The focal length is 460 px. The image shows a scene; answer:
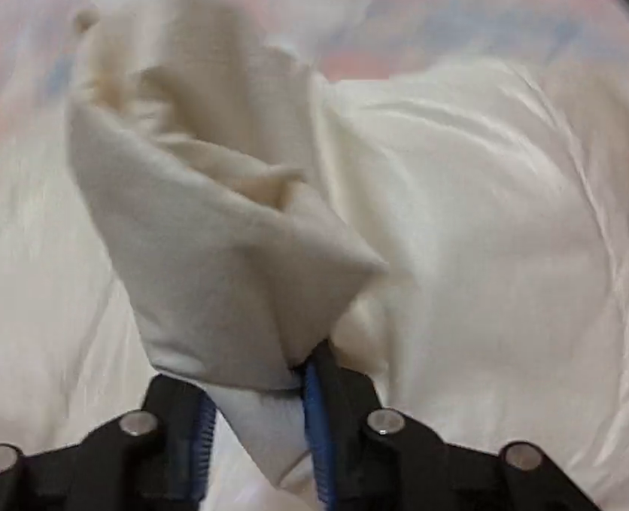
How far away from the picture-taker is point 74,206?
0.34 m

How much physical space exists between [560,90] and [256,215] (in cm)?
42.0

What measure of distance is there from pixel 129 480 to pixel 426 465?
0.05m

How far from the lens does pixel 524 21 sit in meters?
0.49

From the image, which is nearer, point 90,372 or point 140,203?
point 140,203

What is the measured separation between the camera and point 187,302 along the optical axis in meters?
0.09

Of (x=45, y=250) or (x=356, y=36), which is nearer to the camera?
(x=45, y=250)

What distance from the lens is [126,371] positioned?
249 mm

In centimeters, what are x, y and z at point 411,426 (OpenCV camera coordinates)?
(1.8, 3.2, 8.1)

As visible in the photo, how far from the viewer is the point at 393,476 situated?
7.2 cm

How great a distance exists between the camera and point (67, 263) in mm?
307

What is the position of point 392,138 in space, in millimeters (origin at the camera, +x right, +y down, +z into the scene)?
(62, -89, 349)

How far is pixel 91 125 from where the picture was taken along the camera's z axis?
84mm

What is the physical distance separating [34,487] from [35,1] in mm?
1139

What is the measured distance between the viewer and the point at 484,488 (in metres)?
0.07

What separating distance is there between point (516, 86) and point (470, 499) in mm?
407

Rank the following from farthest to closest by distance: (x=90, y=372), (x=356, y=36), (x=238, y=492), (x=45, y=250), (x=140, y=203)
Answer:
(x=356, y=36) > (x=45, y=250) > (x=90, y=372) > (x=238, y=492) > (x=140, y=203)

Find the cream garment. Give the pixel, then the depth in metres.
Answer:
[212, 223], 0.087 metres
